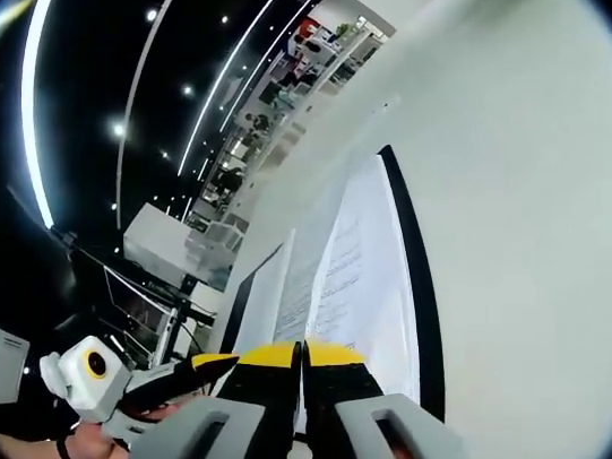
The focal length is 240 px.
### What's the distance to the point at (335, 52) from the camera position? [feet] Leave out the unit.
11.4

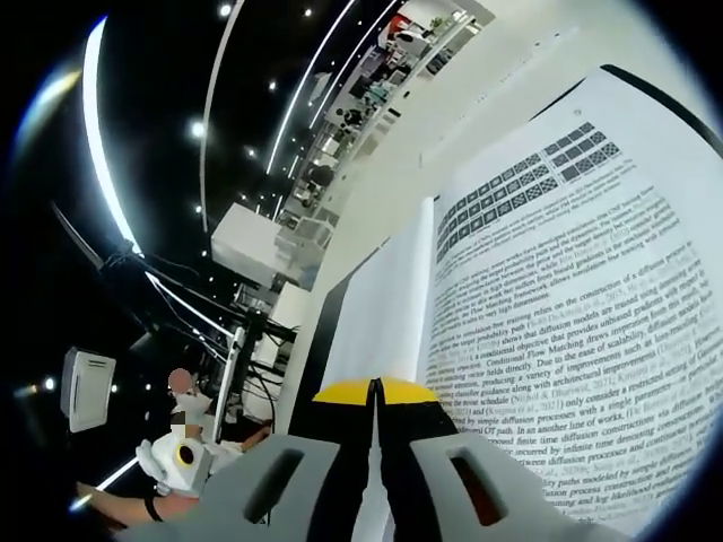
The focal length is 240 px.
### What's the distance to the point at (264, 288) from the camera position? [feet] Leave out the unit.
15.1

